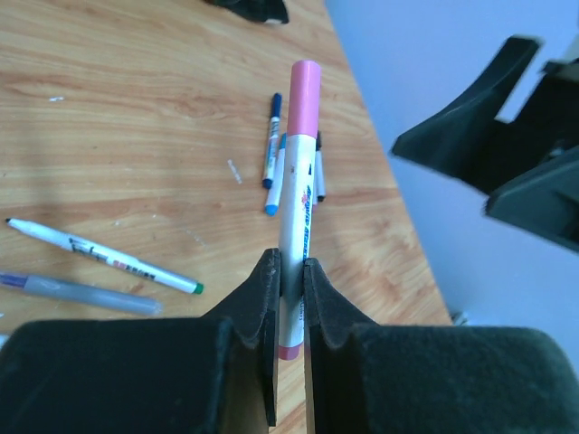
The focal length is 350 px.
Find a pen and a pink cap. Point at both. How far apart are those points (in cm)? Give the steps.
Pen: at (67, 241), depth ≈ 21.5 cm
Pink cap: at (306, 71), depth ≈ 13.7 cm
Gap across the image ≈ 16.1 cm
Depth gap = 21.5 - 13.7 = 7.8 cm
Total distance = √(gap across the image² + depth gap²) = √(16.1² + 7.8²) = 17.9 cm
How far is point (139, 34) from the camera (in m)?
0.324
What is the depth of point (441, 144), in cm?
22.6
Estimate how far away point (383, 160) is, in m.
0.636
